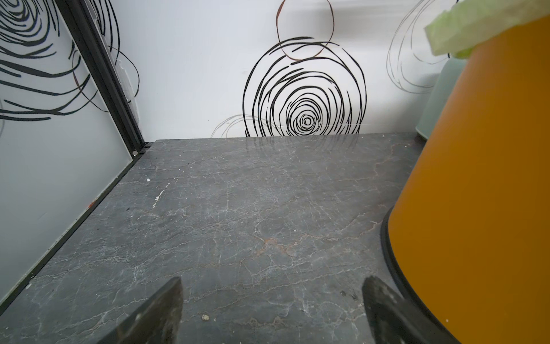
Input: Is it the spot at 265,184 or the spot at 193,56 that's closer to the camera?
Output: The spot at 265,184
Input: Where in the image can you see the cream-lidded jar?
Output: This image doesn't seem to have a cream-lidded jar in it.
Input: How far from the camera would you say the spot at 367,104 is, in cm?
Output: 49.2 cm
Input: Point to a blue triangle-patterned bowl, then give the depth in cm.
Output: I don't see the blue triangle-patterned bowl anywhere in the frame.
